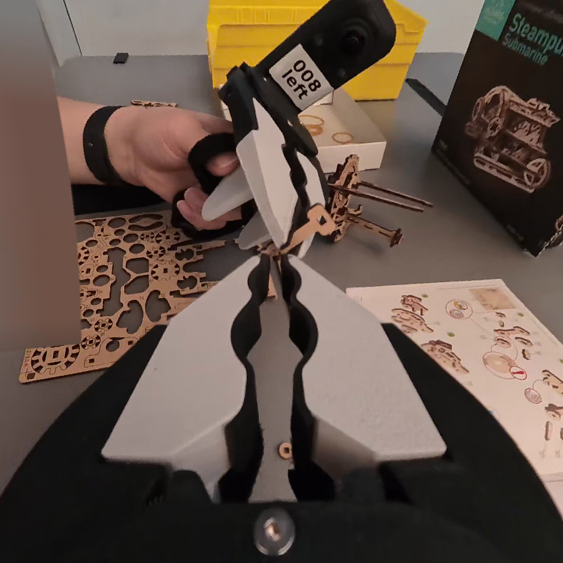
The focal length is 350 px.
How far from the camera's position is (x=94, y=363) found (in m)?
0.24

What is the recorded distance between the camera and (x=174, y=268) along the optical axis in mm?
299

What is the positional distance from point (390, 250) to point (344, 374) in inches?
10.66

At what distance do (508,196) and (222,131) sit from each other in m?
0.28

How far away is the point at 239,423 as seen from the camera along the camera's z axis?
0.07 m

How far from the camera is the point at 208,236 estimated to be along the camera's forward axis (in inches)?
12.91

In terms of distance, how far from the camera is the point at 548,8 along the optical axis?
0.28 metres

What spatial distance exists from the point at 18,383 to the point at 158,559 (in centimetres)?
24.2

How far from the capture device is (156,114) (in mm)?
249

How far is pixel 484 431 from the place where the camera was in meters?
0.07

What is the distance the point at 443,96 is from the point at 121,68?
0.54 metres

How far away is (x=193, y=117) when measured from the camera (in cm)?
23.8

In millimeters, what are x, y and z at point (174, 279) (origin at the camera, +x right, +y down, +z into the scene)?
(-90, -2, 291)

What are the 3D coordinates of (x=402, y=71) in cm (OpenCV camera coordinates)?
(17.5, -30.8, 52.2)

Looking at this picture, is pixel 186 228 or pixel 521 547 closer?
pixel 521 547

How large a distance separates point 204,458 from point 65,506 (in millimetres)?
23

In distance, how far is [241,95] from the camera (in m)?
0.19

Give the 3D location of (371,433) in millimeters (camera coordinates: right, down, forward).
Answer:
(17, 29, 67)

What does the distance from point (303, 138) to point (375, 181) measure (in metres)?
0.19
